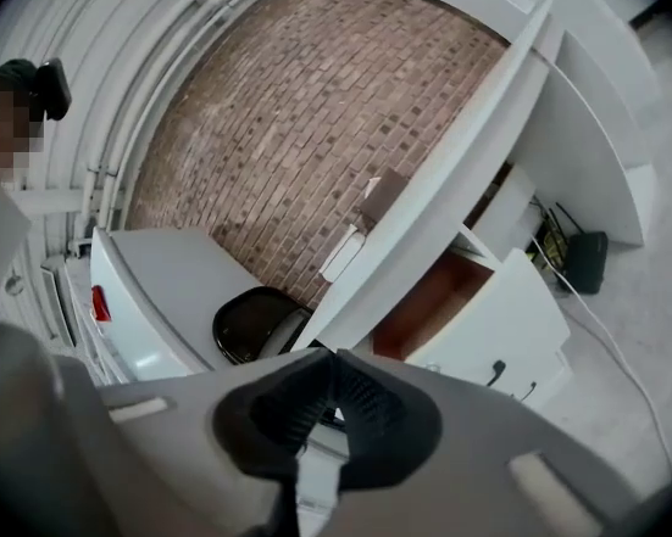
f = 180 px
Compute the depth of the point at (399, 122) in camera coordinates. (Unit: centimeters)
68.1 cm.
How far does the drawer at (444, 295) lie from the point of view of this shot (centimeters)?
43.7 cm.
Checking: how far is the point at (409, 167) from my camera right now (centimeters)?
72.4 cm.
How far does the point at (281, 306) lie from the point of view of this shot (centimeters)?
75.5 cm.
